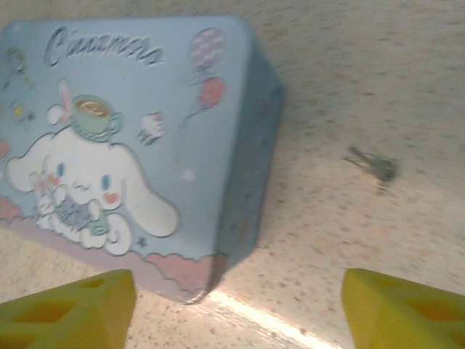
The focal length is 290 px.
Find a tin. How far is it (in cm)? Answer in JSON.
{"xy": [131, 131], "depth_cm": 13.8}
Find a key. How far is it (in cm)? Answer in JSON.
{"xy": [374, 169], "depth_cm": 16.6}
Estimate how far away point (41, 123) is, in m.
0.164
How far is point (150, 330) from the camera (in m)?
0.224
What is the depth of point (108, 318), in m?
0.078
